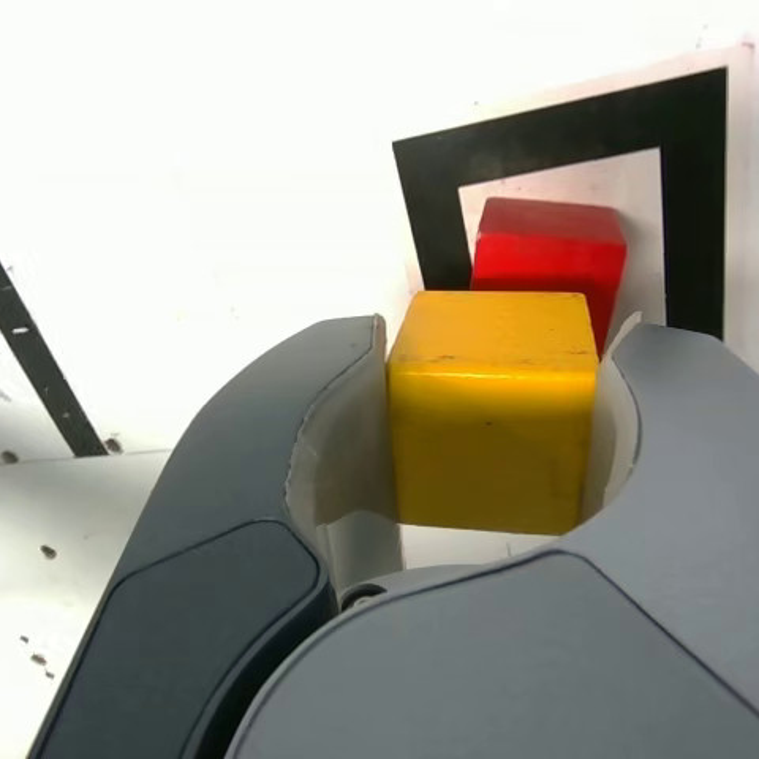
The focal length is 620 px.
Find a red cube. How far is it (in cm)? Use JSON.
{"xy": [541, 245], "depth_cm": 16.6}
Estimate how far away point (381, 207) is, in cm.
20.8
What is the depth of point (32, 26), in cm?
20.0
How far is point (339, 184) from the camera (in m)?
0.207
